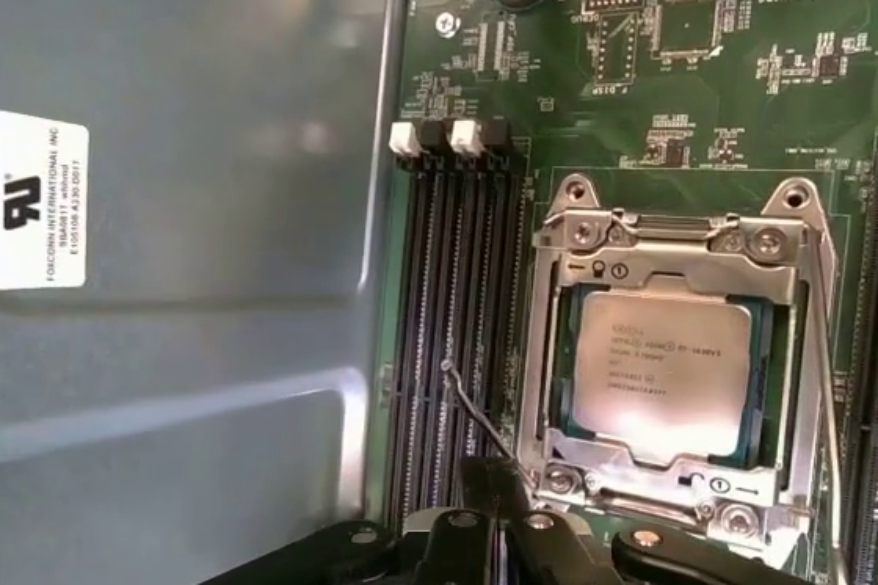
[request] Is the width of the cpu above 8 cm?
[reply] no
